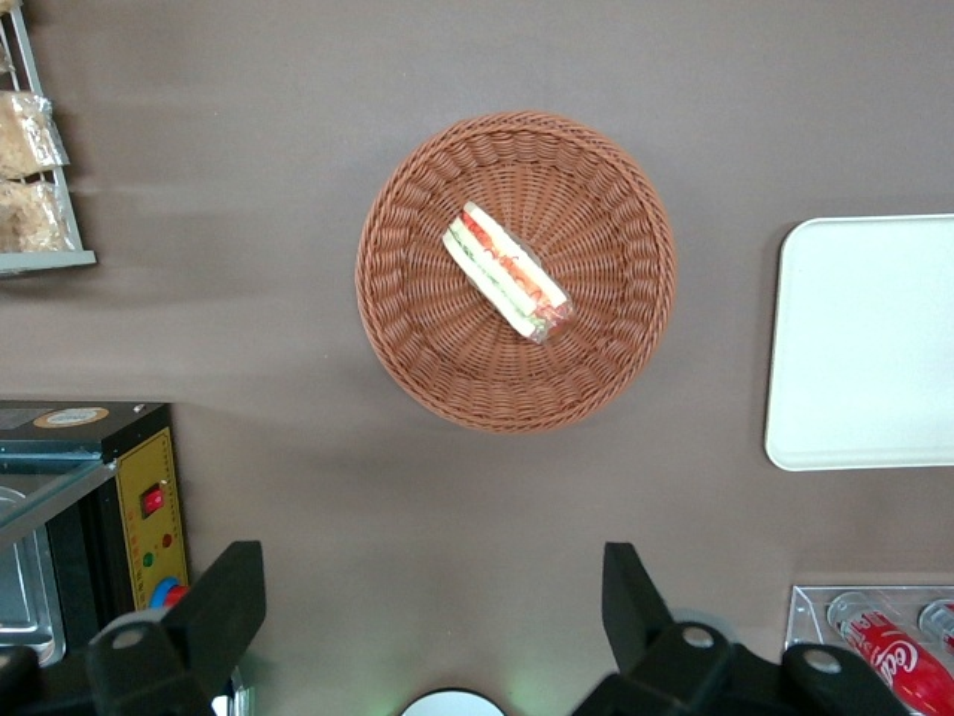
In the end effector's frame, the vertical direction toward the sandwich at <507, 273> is up.
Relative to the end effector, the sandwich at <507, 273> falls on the right.
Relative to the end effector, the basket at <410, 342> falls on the left.
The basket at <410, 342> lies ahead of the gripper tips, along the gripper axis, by 42.1 centimeters.
